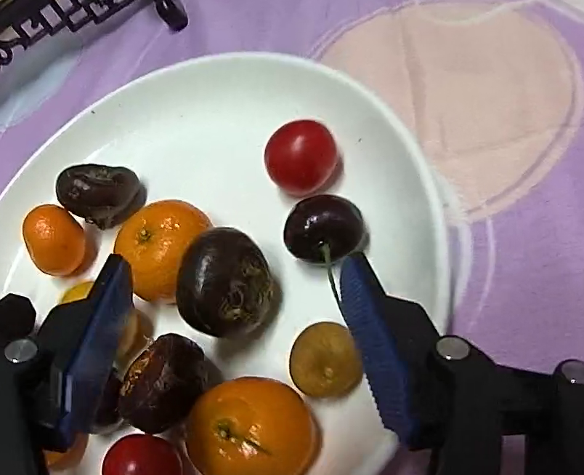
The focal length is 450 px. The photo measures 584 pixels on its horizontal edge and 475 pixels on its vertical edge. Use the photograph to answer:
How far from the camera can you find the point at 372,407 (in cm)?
13.3

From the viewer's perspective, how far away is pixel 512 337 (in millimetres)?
144

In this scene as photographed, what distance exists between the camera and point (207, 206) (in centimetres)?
21.8

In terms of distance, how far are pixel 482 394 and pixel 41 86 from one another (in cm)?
46.5

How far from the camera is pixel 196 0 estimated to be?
1.150ft

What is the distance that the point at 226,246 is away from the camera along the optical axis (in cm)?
15.3

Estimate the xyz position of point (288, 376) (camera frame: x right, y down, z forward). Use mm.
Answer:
(-1, 53, 164)

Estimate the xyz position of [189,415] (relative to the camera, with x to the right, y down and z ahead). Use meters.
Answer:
(-0.031, 0.059, 0.134)

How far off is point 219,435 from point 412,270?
8.0 cm

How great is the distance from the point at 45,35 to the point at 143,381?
1.257 feet

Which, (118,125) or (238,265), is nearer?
(238,265)

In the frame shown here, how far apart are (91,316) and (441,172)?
152 mm

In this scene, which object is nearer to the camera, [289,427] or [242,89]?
[289,427]

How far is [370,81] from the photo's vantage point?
22.7 cm

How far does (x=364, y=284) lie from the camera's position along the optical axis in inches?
4.31

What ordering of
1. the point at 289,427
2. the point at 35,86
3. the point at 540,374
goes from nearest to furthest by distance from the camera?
the point at 540,374 → the point at 289,427 → the point at 35,86

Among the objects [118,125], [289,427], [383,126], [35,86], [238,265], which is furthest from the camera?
[35,86]

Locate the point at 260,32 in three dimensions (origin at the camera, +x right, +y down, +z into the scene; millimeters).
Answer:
(-20, -142, 289)

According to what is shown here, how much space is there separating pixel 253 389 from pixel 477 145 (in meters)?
0.137

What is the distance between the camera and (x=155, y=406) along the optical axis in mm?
141

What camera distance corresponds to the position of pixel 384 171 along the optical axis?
0.172m

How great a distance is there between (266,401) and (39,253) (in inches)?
5.78
